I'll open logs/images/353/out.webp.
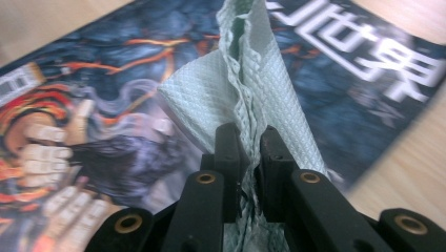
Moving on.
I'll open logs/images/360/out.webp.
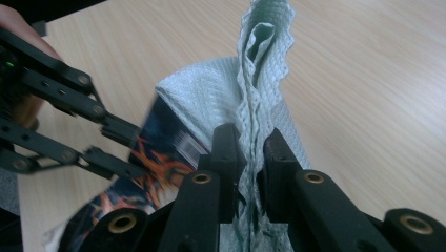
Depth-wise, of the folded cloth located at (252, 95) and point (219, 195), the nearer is point (219, 195).
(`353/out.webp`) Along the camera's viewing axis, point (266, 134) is 8.8 centimetres out.
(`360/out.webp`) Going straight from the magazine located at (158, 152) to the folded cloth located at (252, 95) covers 7.4 centimetres.
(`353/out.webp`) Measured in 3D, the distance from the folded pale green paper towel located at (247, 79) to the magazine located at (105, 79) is 9.1 centimetres.
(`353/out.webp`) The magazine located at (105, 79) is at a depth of 13.6 centimetres.
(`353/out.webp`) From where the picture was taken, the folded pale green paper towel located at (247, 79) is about 9.4 centimetres away.
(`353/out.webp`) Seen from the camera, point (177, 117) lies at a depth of 11.8 centimetres.
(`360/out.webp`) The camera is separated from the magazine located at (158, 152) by 13.9 centimetres.
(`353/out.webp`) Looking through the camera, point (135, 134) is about 12.2 centimetres away.
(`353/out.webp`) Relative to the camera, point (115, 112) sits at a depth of 12.8 centimetres.
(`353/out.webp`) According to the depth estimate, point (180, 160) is 11.7 centimetres from the camera.
